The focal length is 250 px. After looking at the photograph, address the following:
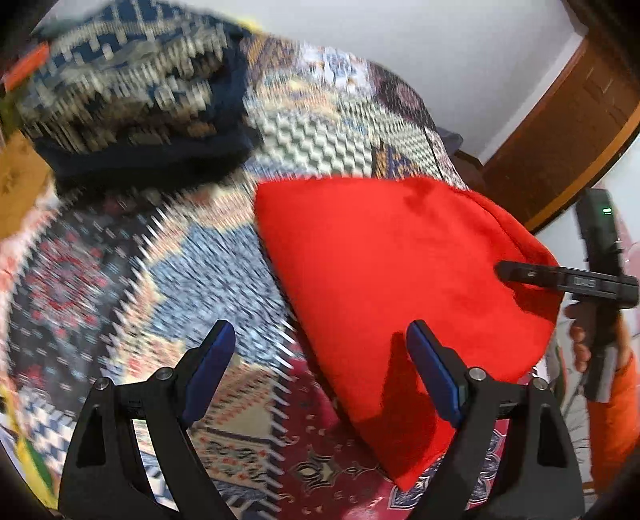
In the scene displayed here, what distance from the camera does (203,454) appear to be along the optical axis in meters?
0.096

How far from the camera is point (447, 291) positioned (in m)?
0.158

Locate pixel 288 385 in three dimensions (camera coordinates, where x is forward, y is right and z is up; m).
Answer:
(0.145, -0.021, -0.084)

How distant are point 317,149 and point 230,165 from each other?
10.7 cm

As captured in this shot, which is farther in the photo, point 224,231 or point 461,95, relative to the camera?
point 461,95

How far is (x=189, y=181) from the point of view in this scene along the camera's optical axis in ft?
0.704

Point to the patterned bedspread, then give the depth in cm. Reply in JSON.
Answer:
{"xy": [180, 280], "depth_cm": 17.1}

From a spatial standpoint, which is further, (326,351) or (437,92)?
(437,92)

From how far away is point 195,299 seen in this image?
6.54 inches

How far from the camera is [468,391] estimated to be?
2.40 inches

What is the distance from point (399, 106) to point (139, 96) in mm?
617

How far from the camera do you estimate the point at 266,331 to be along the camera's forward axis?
0.554 ft

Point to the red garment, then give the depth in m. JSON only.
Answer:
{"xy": [400, 288], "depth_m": 0.152}

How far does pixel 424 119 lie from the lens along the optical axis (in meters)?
0.569

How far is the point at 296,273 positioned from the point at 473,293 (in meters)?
0.134

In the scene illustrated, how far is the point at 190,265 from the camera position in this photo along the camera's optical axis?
0.180 m

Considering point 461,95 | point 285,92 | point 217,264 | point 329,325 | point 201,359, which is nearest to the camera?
point 201,359

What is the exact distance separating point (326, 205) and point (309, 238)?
31mm

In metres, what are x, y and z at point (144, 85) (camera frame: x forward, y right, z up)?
(0.096, -0.113, 0.111)
